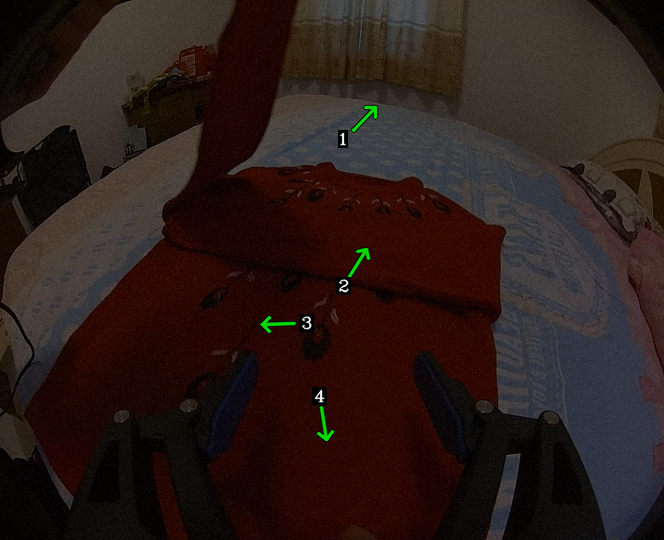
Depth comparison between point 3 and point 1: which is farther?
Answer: point 1
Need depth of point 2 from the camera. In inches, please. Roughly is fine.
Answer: 9 inches
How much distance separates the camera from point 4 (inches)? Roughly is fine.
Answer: 5 inches
